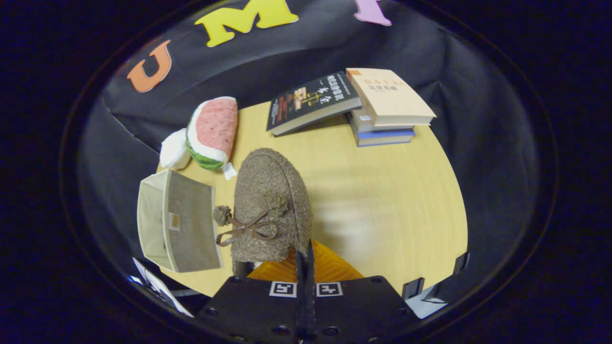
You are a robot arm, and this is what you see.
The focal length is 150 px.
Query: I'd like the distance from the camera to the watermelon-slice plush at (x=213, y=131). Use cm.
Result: 34.3 cm
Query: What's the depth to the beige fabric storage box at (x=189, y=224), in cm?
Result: 24.1 cm
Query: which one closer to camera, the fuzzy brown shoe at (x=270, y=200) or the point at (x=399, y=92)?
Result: the fuzzy brown shoe at (x=270, y=200)
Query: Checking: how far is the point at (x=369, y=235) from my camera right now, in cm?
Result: 27.6 cm
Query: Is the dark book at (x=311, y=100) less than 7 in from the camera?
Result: no
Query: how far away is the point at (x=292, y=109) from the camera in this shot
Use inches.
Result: 15.1 in
